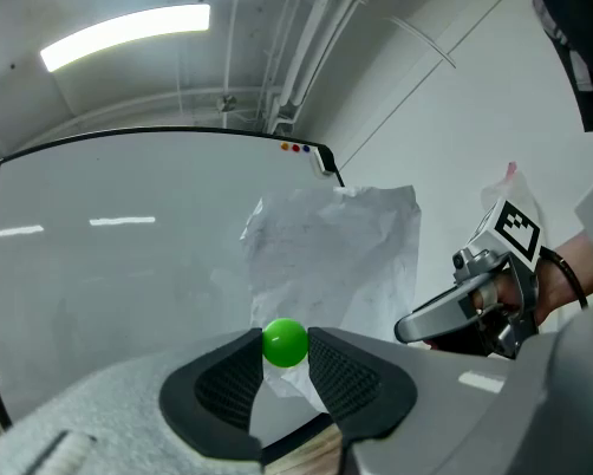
### Which is the more faraway one, the ball located at (284,343) or the spot at (438,205)?
The spot at (438,205).

### Find which of the spot at (156,189) and the spot at (144,357) lies farther from the camera.
The spot at (156,189).

### At what distance from the camera does the spot at (383,98) appear in centimeters? Round it.
124 cm.

### Distance, the ball located at (284,343) to the spot at (156,189) in centimeters? Round it.
45 cm.

### Determine whether the spot at (168,338) is positioned at a distance of less than 56 cm from the camera.
Yes.

